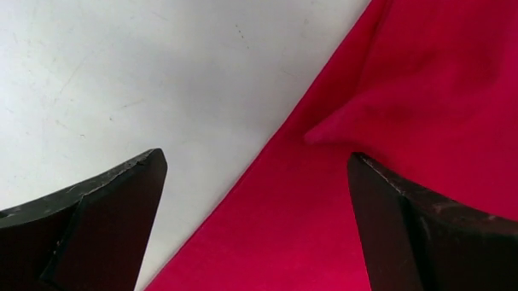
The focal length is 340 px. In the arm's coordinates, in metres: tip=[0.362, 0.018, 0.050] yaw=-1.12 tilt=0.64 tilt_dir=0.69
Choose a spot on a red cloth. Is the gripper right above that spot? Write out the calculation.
Red cloth: at (433, 84)
Going straight down, the gripper lands at: (267, 136)
Error right in the image ≈ 0.077 m
Error up in the image ≈ 0.031 m
Image right, in the arm's axes = (cos(yaw), sin(yaw)) = (cos(-1.12), sin(-1.12)) = (0.436, -0.900)
Image up, in the arm's axes = (-sin(yaw), cos(yaw)) = (0.900, 0.436)
Move = error right × image right + error up × image up = 0.077 × (0.436, -0.900) + 0.031 × (0.900, 0.436) = (0.061, -0.056) m
Target = tip + move = (0.362, 0.018) + (0.061, -0.056) = (0.423, -0.038) m
Distance to move = √(0.061² + (-0.056)²) = 0.083 m
Lined up (within 0.02 m)? 0.083 ≥ 0.02, so no
